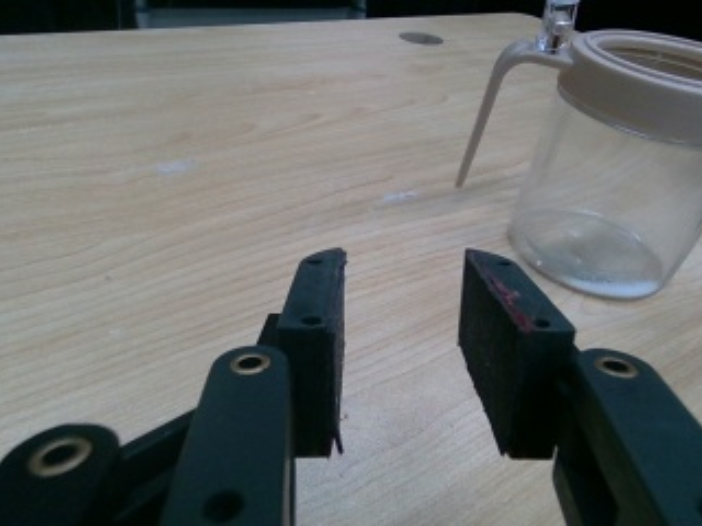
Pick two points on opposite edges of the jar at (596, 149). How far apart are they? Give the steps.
Actual span ≈ 11.4 cm
Opposite edges: (522, 255), (677, 37)
Apparent span = sqrt((677 - 522)^2 + (255 - 37)^2) = 267 px
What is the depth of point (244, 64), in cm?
40.2
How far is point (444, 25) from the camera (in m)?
0.578
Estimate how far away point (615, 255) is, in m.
0.199
